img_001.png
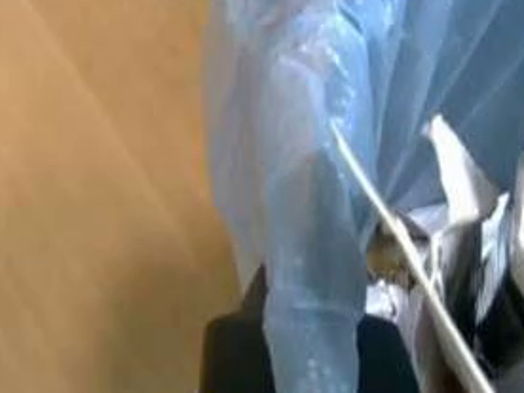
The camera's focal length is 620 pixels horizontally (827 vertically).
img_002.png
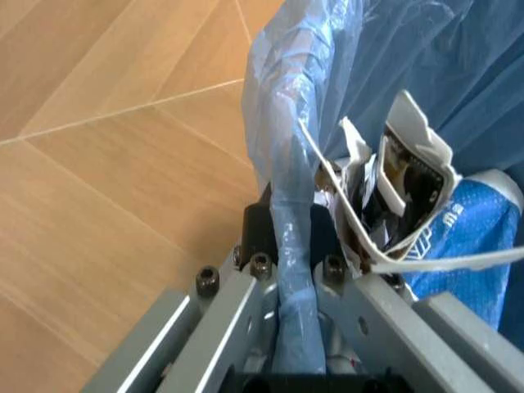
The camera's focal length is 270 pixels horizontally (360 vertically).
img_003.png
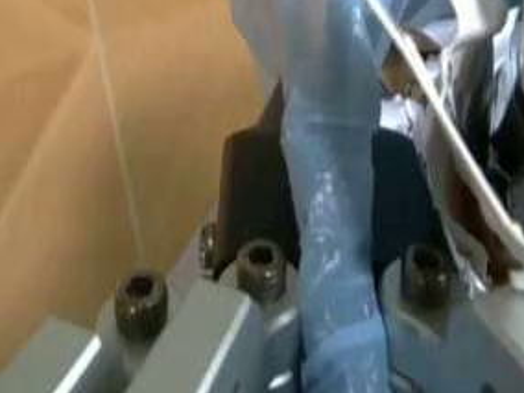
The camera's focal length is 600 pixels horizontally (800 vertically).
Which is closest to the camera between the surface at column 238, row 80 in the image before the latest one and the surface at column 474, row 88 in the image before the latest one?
The surface at column 474, row 88 in the image before the latest one
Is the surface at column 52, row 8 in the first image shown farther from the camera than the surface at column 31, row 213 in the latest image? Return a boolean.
True
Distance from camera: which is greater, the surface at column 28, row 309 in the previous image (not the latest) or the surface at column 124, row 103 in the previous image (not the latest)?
The surface at column 124, row 103 in the previous image (not the latest)
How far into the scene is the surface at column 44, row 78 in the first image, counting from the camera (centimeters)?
43.8 cm
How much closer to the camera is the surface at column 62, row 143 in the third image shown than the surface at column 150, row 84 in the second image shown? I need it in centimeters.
6.4 cm
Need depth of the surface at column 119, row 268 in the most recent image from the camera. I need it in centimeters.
39.5 cm
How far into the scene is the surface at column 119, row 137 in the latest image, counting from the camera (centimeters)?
41.7 cm
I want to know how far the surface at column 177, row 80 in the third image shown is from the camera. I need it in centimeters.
43.3 cm
